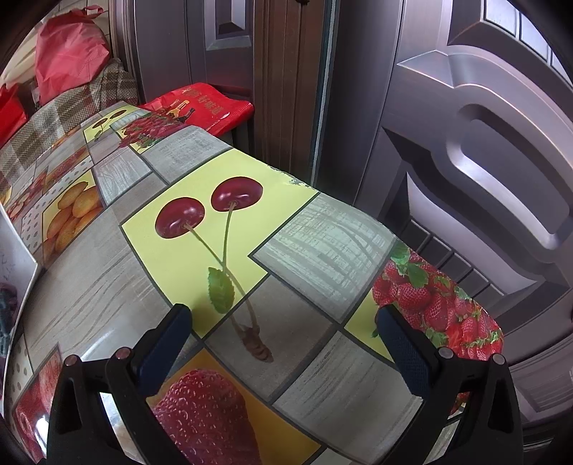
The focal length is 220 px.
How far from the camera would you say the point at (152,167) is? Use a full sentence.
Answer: The distance from the camera to the point at (152,167) is 18.3 centimeters.
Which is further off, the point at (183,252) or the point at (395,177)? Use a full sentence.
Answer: When the point at (183,252) and the point at (395,177) are compared by camera distance, the farther is the point at (395,177).
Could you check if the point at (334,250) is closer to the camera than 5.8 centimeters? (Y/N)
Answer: N.
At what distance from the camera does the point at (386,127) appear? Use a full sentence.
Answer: The camera sees the point at (386,127) at a depth of 30.5 centimeters.
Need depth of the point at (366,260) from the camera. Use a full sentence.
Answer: From the viewpoint of this photo, the point at (366,260) is 12.9 centimeters away.
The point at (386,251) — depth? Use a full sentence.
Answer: Measured from the camera, the point at (386,251) is 13.3 centimeters away.
